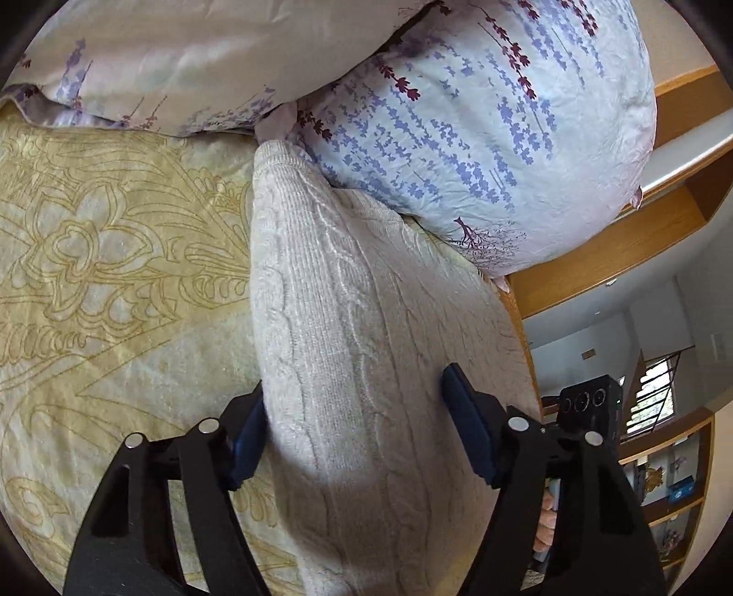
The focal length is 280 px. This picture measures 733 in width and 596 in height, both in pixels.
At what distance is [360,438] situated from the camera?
8.1 centimetres

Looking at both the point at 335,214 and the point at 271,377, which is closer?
the point at 271,377

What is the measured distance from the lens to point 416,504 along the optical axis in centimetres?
8.1

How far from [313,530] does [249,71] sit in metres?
0.18

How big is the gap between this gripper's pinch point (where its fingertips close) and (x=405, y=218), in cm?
18.4

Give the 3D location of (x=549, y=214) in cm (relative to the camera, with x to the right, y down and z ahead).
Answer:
(18.9, -8.7, 23.3)

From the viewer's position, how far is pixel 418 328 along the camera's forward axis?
12.9cm

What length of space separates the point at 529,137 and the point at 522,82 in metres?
0.05

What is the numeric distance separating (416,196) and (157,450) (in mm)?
233

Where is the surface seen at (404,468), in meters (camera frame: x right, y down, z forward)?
(0.014, 0.059, 0.086)

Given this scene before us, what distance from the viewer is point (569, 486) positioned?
5.5cm

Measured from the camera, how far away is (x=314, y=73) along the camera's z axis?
0.12m

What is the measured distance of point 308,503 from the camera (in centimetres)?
6.9

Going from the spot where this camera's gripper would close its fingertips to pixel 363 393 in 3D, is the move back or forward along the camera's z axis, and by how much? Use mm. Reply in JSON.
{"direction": "back", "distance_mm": 41}

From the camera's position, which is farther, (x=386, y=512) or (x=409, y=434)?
(x=409, y=434)

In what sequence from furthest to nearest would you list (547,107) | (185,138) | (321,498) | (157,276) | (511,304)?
1. (511,304)
2. (547,107)
3. (185,138)
4. (157,276)
5. (321,498)

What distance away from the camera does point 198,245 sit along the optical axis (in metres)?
0.11

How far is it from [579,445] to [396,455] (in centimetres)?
6.3

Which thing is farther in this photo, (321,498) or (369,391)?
(369,391)

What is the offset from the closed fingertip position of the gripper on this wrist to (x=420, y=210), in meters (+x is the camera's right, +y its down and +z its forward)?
(0.049, -0.112, 0.103)

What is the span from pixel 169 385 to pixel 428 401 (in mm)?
102

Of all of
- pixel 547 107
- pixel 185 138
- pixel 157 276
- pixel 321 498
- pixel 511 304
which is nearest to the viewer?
pixel 321 498

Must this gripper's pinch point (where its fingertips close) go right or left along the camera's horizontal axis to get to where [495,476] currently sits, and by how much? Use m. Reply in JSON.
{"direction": "right", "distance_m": 0.038}

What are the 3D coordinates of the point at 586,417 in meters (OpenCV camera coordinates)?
(0.229, 0.122, 0.205)

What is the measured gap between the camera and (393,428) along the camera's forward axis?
0.09 metres

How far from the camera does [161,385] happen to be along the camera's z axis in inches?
3.05

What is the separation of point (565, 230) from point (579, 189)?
64 mm
